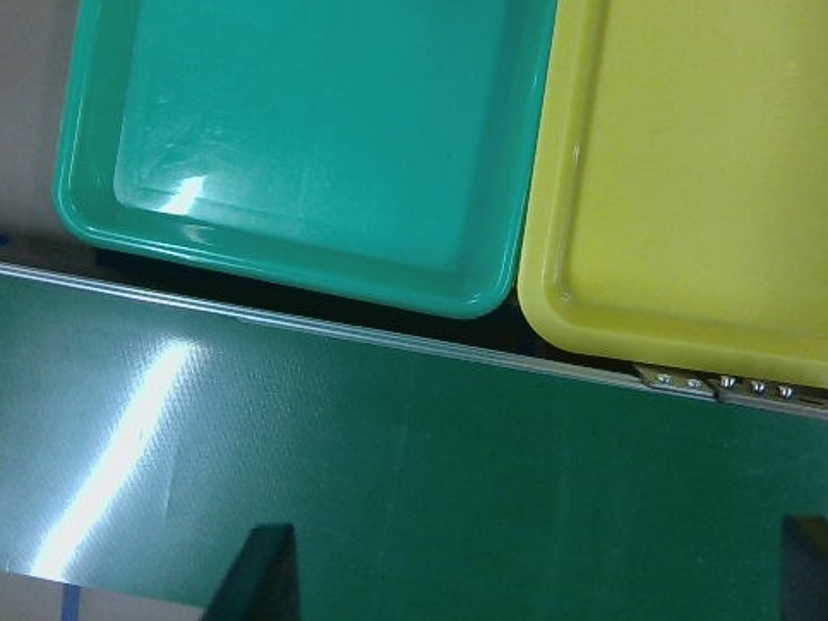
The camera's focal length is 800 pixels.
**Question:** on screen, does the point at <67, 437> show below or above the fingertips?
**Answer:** above

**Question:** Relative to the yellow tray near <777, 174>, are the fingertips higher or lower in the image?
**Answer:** lower

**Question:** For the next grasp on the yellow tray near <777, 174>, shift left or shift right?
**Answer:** right

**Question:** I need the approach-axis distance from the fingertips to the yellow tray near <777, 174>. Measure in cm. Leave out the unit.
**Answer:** 28.7

